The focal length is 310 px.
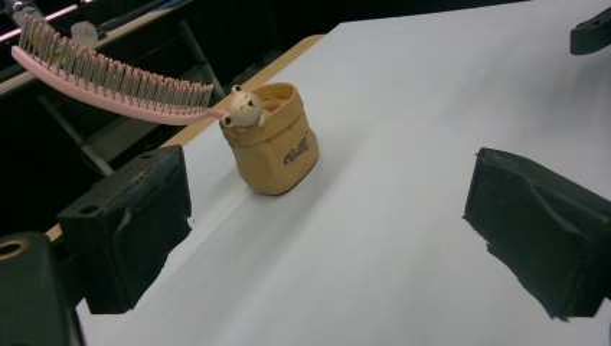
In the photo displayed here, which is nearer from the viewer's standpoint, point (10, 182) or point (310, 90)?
point (310, 90)

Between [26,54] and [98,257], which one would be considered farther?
[26,54]

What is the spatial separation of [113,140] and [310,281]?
65.42 inches

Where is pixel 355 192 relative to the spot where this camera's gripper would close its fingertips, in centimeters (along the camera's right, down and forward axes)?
(3.3, 1.5, 16.0)

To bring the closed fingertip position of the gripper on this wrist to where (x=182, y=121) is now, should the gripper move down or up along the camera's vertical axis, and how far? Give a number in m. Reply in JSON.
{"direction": "up", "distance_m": 0.038}

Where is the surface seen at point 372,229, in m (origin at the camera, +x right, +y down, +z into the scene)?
(0.051, 0.043, 0.237)

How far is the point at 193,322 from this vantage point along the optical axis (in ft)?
0.733

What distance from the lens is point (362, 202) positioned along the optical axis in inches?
10.25

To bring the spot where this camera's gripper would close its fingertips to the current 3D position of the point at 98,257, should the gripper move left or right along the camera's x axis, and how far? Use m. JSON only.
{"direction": "left", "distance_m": 0.053}

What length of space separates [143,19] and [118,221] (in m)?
1.379

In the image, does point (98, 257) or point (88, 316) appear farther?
point (88, 316)

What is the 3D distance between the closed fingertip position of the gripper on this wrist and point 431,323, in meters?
0.122

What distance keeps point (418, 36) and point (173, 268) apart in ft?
1.498

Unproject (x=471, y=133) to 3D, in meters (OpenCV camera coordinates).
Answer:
(0.150, -0.036, 0.282)

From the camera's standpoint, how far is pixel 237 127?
9.92 inches

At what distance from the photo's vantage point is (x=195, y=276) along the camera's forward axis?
0.256m

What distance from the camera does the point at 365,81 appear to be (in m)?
0.419

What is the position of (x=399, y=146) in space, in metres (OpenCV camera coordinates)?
(0.090, -0.026, 0.299)

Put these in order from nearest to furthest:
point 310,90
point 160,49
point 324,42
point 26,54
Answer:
point 26,54, point 310,90, point 324,42, point 160,49

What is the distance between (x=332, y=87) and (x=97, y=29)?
4.014ft

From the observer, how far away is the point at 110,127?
5.038ft

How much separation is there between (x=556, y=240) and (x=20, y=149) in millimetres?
1752

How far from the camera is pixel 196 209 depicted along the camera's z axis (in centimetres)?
32.3

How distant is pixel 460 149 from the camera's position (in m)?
0.272

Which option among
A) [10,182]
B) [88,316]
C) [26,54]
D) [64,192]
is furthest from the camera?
[64,192]

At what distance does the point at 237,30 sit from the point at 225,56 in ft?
0.698

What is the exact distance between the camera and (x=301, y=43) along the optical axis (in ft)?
2.274
